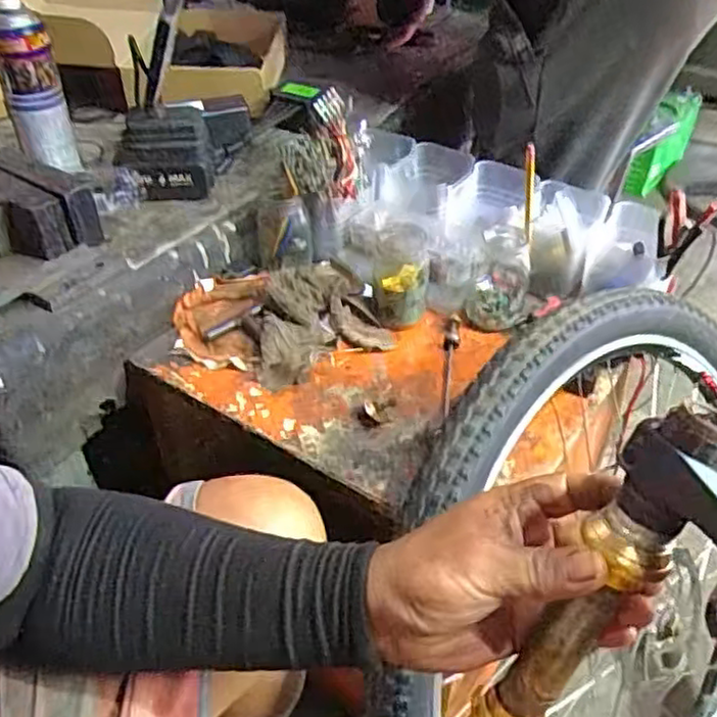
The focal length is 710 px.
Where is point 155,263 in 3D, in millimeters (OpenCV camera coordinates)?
(-224, -105, 785)

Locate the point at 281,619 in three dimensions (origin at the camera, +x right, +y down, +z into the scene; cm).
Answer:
(-4.4, 15.0, 40.7)

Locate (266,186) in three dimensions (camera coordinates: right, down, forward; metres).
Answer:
(-0.117, -0.217, 0.902)

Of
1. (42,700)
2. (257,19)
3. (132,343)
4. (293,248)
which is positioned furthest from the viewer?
(257,19)

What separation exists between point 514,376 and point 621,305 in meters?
0.161

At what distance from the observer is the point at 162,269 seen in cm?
79.1

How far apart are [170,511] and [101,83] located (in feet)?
2.685

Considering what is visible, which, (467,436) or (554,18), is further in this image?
(554,18)

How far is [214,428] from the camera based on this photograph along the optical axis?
32.17 inches

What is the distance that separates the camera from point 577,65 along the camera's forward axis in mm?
909

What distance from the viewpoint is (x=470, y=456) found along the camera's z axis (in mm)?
554

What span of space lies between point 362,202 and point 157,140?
0.254 m

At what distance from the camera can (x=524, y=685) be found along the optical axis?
1.281ft

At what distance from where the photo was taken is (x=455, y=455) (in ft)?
1.825

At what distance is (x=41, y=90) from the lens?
804 mm

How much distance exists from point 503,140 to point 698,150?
54.55 inches

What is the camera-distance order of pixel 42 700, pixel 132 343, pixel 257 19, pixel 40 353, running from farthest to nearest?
pixel 257 19, pixel 132 343, pixel 40 353, pixel 42 700

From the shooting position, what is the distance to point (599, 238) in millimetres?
811

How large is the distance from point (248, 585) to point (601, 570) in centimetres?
19.4

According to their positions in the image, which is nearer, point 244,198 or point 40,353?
point 40,353

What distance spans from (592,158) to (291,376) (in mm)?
573

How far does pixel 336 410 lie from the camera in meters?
0.711

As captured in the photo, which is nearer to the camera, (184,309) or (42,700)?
(42,700)
